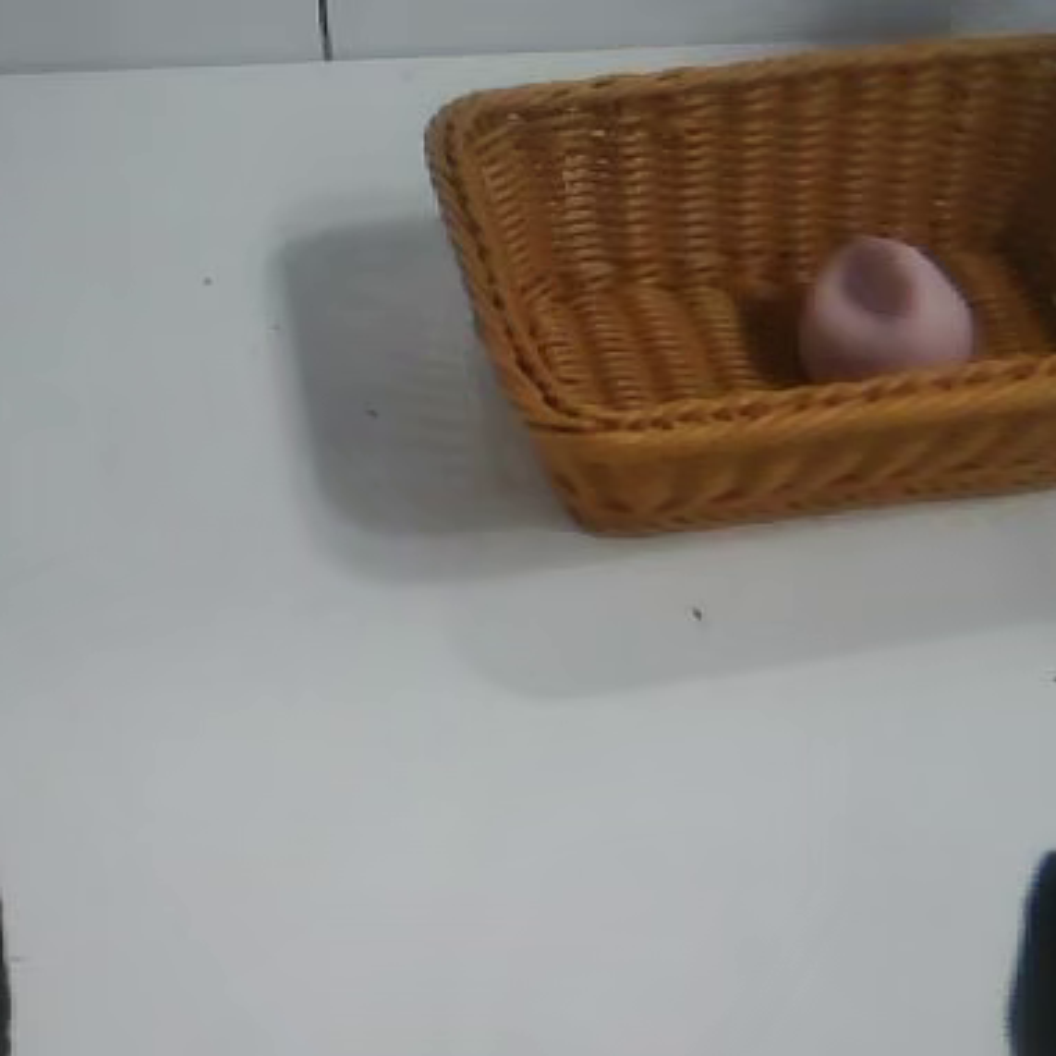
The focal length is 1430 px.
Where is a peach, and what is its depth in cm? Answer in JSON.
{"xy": [885, 303], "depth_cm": 47.6}
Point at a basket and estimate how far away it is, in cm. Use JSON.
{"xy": [868, 425], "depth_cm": 40.5}
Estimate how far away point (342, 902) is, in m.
0.385
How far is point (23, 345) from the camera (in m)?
0.516
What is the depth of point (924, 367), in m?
0.466
